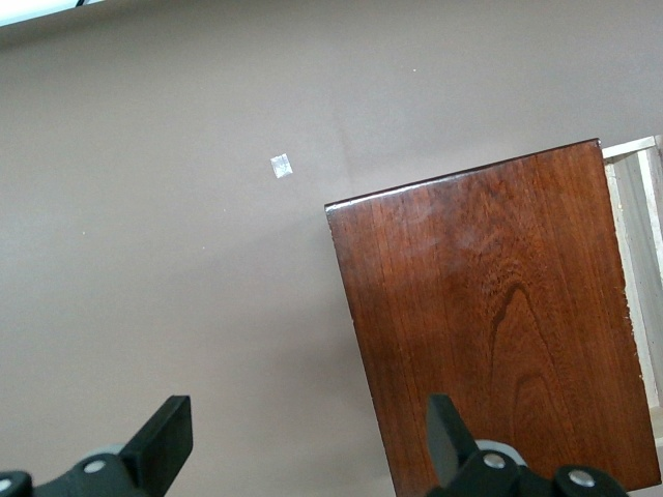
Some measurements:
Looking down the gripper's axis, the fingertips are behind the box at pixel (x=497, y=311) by 21.4 cm.
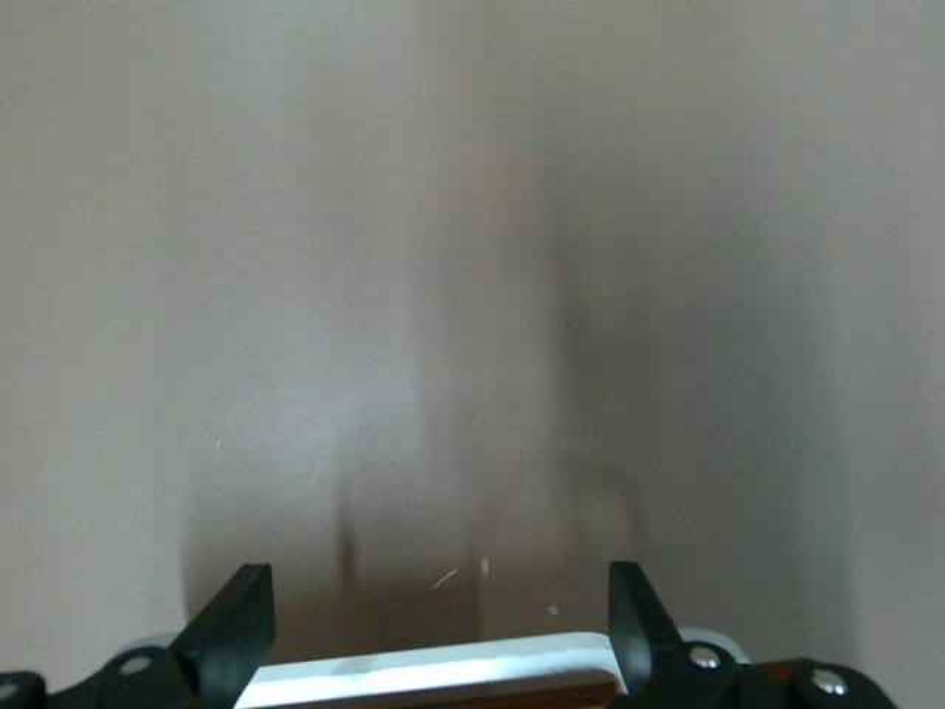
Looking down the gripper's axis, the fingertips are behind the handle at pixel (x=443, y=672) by 3.7 cm.
